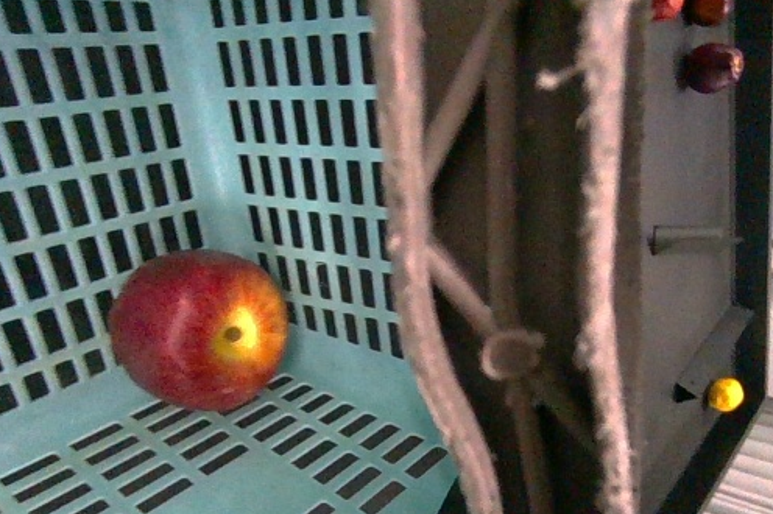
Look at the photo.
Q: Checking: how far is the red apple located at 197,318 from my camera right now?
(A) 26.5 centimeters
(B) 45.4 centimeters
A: (A) 26.5 centimeters
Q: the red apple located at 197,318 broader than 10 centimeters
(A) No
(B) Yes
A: (A) No
